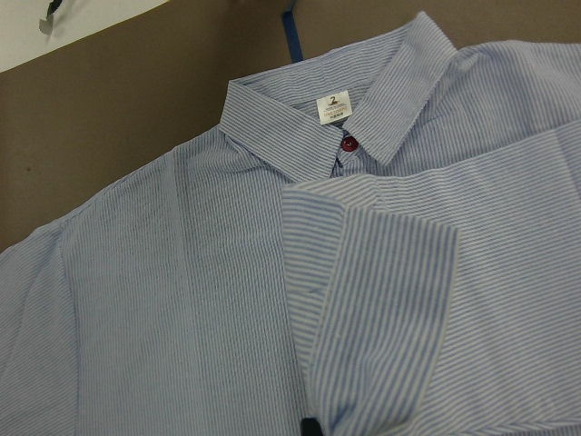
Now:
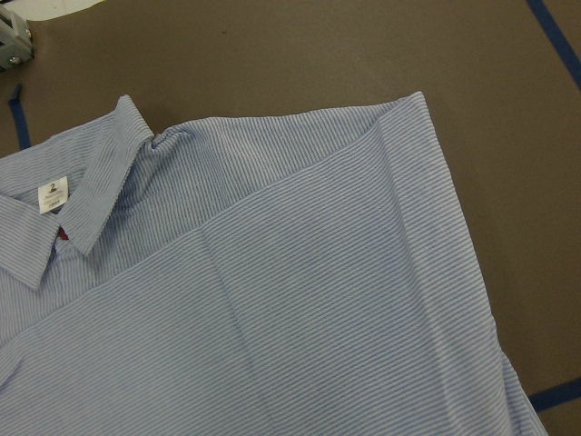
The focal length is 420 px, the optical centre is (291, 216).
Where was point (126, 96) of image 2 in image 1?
[423, 12]
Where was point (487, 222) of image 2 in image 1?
out of view
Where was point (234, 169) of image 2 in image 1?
[544, 93]
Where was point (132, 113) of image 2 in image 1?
[437, 29]
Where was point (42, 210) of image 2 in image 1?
[322, 121]
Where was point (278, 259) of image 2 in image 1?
out of view
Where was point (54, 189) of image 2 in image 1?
[334, 102]
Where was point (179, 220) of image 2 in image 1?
[474, 141]
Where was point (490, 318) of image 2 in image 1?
out of view
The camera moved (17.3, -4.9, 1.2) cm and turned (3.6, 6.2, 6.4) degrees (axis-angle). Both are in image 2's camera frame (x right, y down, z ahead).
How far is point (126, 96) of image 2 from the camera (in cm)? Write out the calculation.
Match in image 1: (423, 12)
Lens distortion: small
With the camera's turn undone = (423, 12) rotated by (-3.6, -6.2, -6.4) degrees = (351, 38)
Disparity in x = 351 - 126 = 225 px
Pixels from centre = 351 - 291 = 60 px
Depth = (focal length * move right - pixels from centre * move ahead) / disparity = (420 * 17.3 - 60 * 1.2) / 225 = (7266 - 72) / 225 = 7194 / 225 = 32.0 cm
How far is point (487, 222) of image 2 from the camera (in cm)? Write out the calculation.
Match in image 1: out of view, so can't triangulate
Estimated depth ~ 27.0 cm
